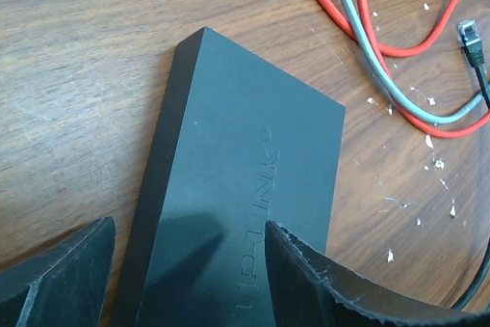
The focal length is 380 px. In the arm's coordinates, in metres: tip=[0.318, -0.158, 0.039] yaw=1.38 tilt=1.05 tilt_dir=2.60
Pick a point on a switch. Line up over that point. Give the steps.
Switch: pixel (232, 221)
Where the gripper would land: (184, 227)
Error right in the picture: about 0.024 m
Error up in the picture: about 0.003 m
Picture right, in the arm's axes = (cos(yaw), sin(yaw)) = (cos(1.38), sin(1.38)) = (0.190, 0.982)
Picture up, in the arm's axes = (-sin(yaw), cos(yaw)) = (-0.982, 0.190)
Move = error right * picture right + error up * picture up = 0.024 * (0.190, 0.982) + 0.003 * (-0.982, 0.190) = (0.002, 0.024) m
Goal = tip + move = (0.318, -0.158) + (0.002, 0.024) = (0.320, -0.134) m
Distance to move = sqrt(0.002^2 + 0.024^2) = 0.024 m
Lined up before the move (within 0.02 m)? 0.024 >= 0.02, so no
